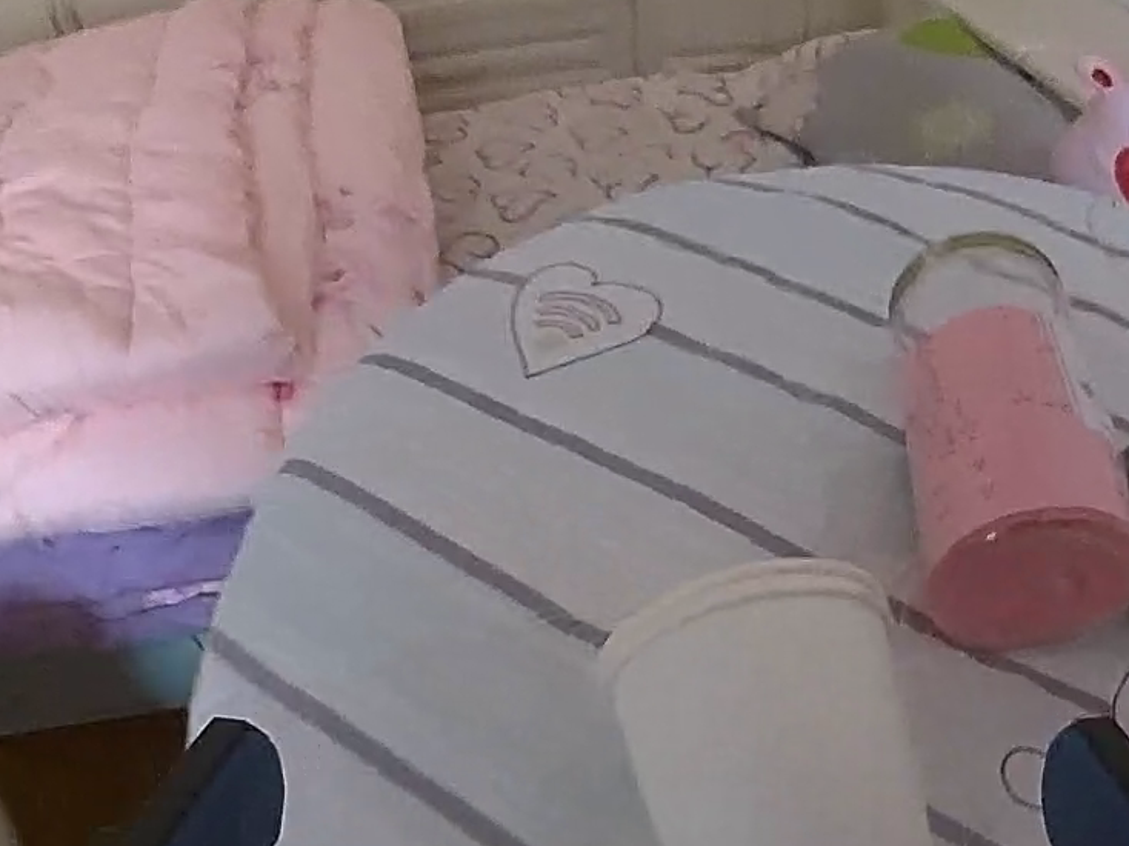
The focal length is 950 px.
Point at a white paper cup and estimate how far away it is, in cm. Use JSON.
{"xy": [757, 697], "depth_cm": 20.1}
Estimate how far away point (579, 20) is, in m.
1.835
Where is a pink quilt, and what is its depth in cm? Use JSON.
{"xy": [57, 288], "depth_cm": 68.8}
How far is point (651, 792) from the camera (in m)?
0.210
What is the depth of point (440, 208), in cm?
125.6
